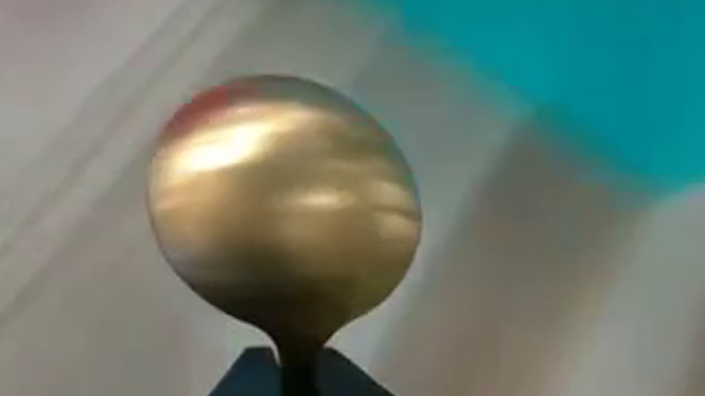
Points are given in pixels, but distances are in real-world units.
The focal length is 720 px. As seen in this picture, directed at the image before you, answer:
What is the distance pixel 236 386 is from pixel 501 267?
0.376 ft

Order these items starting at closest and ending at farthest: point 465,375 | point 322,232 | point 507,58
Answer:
1. point 322,232
2. point 465,375
3. point 507,58

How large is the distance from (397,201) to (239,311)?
2.7 cm

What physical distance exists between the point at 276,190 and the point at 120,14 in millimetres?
107

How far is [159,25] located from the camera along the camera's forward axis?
0.592ft

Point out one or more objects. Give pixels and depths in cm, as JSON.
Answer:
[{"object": "gold spoon", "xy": [280, 207], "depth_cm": 9.3}]

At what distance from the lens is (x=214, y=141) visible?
0.097 meters

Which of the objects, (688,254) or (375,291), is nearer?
(375,291)

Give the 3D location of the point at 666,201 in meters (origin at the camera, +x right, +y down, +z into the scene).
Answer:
(0.087, 0.002, 0.219)

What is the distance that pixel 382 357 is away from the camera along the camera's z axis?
6.55 inches

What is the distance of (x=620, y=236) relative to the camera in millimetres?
208

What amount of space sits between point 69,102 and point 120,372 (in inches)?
2.57

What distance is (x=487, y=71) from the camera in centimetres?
21.2

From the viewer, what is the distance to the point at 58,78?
0.164m

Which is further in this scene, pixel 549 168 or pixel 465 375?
pixel 549 168

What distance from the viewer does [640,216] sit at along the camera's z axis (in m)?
0.213

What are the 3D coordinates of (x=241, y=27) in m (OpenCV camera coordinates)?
(-0.030, -0.045, 0.189)

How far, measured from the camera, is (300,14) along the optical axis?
0.650 feet
